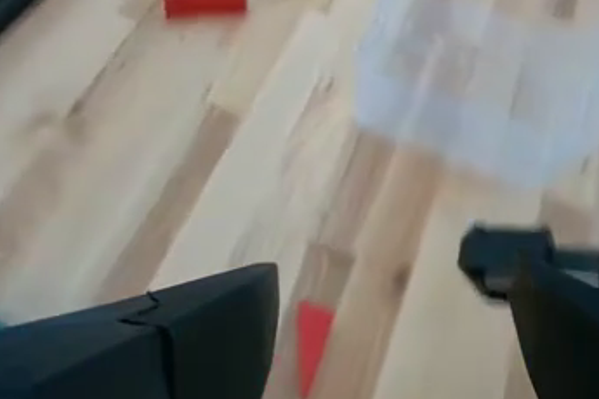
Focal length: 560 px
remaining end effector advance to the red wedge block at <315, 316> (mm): 248
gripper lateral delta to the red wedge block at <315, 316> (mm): left: 30
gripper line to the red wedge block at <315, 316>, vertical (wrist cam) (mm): down: 165
